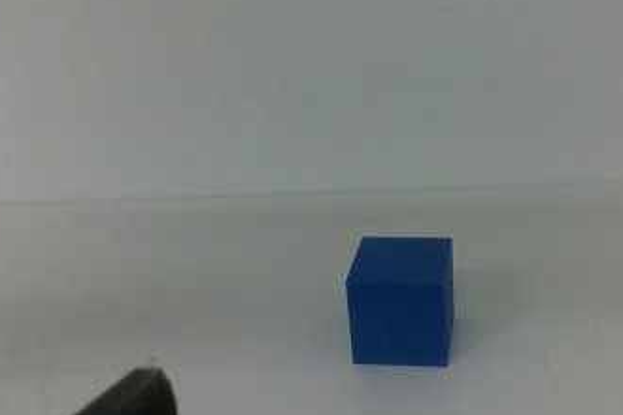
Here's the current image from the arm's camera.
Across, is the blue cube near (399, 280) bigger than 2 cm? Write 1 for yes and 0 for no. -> 1
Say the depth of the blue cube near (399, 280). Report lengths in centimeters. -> 42.4 cm
